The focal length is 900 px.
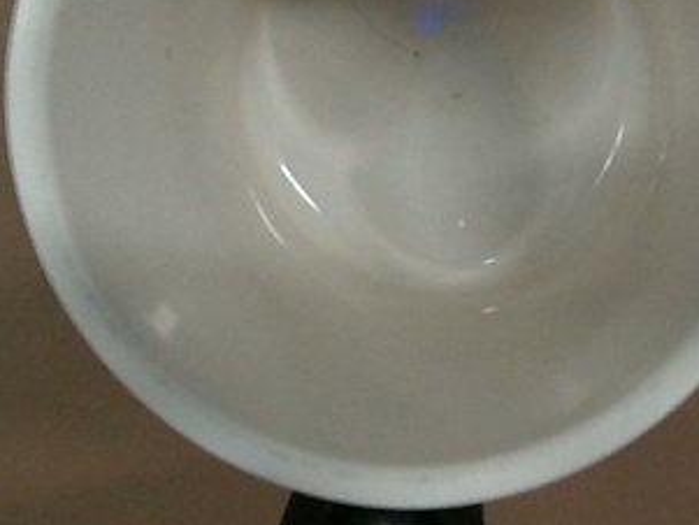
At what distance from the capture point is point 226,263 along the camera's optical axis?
0.149 meters

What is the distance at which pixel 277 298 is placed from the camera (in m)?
0.153

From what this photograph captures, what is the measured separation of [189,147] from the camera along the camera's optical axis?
5.96 inches

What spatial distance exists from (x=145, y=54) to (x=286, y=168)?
0.043m

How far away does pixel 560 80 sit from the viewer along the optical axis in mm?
165

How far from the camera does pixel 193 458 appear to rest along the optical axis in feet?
0.699

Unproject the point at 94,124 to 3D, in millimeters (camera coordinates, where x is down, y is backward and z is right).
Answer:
(-19, -126, -35)

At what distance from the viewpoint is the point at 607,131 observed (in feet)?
0.535

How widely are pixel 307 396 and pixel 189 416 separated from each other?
0.021 meters

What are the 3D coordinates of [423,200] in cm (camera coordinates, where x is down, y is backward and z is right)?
(-1.2, -17.5, 1.5)

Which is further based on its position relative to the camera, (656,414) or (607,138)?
(607,138)

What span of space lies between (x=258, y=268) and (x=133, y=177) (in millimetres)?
30

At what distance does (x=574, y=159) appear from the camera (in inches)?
6.58

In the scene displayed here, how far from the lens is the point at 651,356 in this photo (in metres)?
0.117

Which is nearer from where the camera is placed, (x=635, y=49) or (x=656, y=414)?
(x=656, y=414)

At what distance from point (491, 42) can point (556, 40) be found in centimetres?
1.2

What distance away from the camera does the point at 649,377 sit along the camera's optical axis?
112 millimetres

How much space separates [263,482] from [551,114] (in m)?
0.106

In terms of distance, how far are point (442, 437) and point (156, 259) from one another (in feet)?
0.156

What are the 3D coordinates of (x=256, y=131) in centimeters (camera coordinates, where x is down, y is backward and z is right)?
(-2.5, -17.0, -1.7)
